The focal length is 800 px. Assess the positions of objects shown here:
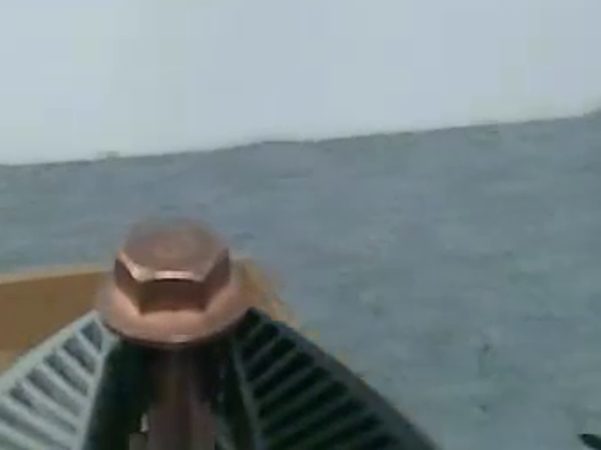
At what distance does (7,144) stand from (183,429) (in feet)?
1.215

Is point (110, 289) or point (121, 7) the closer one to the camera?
point (110, 289)

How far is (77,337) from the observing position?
10.5 centimetres

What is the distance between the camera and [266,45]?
480mm

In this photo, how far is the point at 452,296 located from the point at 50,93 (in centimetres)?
24.5

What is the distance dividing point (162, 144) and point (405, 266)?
184 millimetres

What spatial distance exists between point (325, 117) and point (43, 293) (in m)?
0.268

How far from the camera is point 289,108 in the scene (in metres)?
0.519

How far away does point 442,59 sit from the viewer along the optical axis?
54.7 cm

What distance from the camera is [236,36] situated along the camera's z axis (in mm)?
468

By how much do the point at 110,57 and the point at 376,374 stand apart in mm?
234

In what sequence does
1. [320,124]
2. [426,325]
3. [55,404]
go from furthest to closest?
[320,124]
[426,325]
[55,404]

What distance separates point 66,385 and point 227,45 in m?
0.393

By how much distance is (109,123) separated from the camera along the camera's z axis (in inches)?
18.45

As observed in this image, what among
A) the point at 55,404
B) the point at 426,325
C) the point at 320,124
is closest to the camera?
the point at 55,404

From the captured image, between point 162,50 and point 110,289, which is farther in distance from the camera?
point 162,50

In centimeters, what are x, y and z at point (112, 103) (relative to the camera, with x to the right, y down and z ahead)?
(-11.1, -7.1, 46.1)

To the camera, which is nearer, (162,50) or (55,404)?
(55,404)

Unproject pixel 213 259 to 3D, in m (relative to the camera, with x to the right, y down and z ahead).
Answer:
(-0.012, 0.005, 0.110)

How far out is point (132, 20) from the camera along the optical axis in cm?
43.3

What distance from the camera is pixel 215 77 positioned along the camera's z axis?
0.479m

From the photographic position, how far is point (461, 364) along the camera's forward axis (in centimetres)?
34.8

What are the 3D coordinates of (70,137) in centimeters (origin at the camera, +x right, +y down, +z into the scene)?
(-13.7, -5.2, 46.4)
